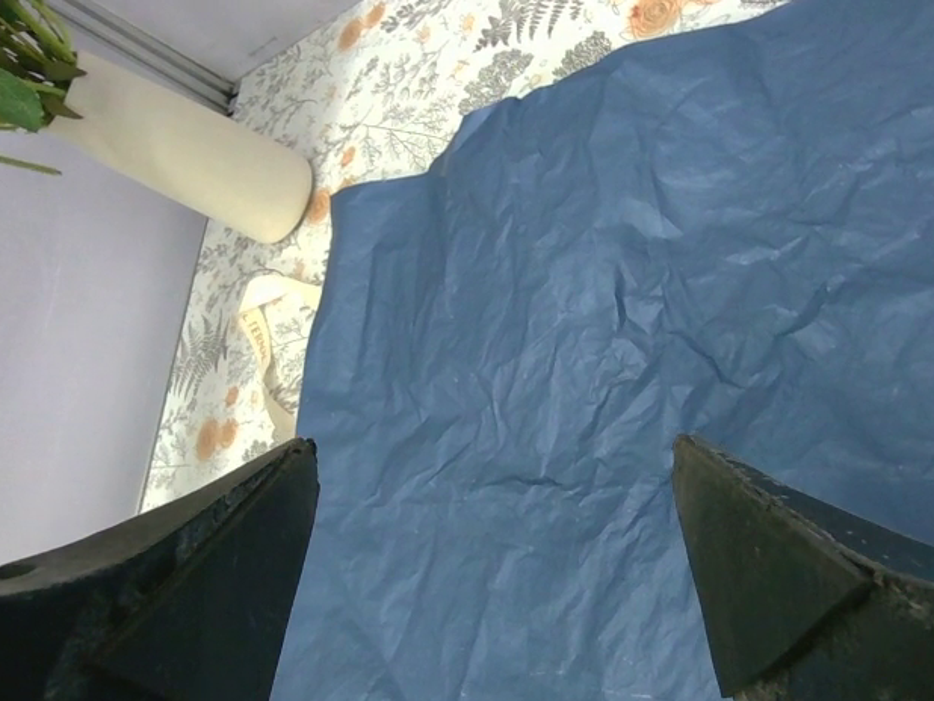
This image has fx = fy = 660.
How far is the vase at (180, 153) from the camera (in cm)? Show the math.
Physical span ~ 8.2 cm
Edges: (161, 192), (203, 108)
Apparent span = sqrt((203 - 161)**2 + (192 - 108)**2) = 94 px
Depth = focal length * physical span / apparent span = 660 * 8.2 / 94 = 57.6 cm
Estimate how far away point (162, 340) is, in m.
0.84
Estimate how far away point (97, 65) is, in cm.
50.6
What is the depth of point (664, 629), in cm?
32.2
